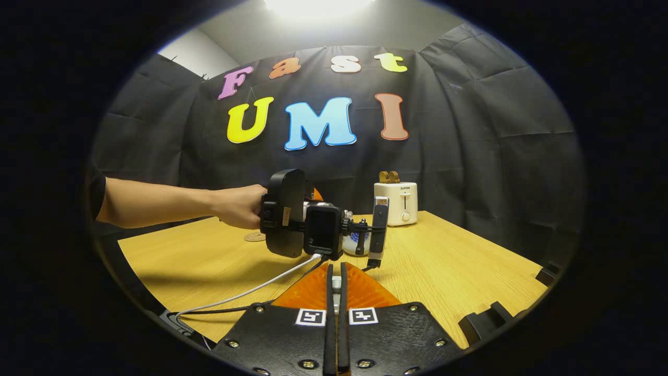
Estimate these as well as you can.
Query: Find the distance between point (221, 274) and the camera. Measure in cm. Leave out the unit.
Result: 22.7
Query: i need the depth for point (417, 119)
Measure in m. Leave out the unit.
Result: 0.667
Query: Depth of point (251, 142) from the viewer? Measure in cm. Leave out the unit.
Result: 75.5
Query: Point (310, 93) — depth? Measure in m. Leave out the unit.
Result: 0.725
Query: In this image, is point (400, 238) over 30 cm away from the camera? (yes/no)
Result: Yes.
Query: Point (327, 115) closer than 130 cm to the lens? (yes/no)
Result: Yes.
